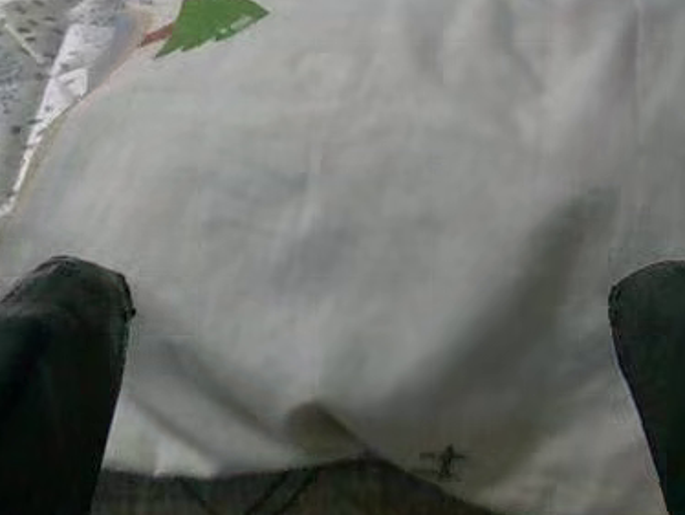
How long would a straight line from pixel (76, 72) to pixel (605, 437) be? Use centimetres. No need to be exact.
39 cm
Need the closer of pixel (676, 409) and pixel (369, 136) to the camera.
pixel (676, 409)
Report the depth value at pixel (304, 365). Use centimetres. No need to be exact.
25 cm
